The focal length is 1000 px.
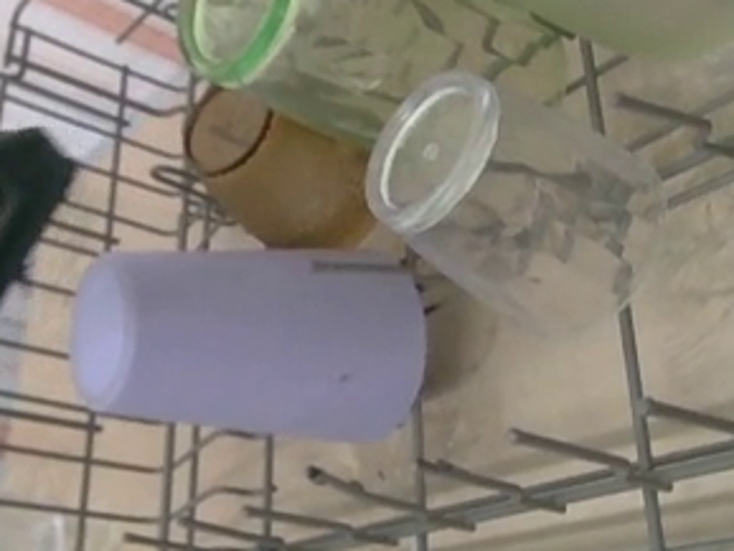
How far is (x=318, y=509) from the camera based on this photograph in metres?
0.518

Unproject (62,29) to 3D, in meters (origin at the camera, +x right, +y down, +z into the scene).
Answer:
(-0.253, -0.205, 0.810)

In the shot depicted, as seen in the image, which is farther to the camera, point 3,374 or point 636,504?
point 3,374

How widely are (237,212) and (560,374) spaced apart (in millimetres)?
156

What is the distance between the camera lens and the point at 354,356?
403mm

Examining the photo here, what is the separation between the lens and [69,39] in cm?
82.3

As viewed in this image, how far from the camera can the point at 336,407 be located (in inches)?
15.99

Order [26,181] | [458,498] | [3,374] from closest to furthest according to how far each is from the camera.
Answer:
[26,181]
[458,498]
[3,374]

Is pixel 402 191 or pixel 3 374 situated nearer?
pixel 402 191

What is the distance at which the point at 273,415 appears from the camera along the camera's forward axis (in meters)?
0.399

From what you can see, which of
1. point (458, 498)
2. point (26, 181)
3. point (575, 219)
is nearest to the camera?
point (26, 181)

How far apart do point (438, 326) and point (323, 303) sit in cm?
9.9

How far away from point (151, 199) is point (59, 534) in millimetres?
266

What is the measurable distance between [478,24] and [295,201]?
11.5 centimetres

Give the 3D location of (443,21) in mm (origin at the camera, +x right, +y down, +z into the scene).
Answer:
(27, -92, 358)

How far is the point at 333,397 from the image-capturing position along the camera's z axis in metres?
0.402

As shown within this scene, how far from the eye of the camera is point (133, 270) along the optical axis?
365 millimetres

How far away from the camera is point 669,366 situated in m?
0.379

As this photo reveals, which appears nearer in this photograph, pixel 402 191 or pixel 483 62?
pixel 402 191

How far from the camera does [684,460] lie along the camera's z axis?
334 millimetres

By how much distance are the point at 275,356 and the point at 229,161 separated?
9.2 centimetres

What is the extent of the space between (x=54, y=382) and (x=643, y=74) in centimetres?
59.8

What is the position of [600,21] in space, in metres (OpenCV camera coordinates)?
(0.074, -0.081, 0.319)
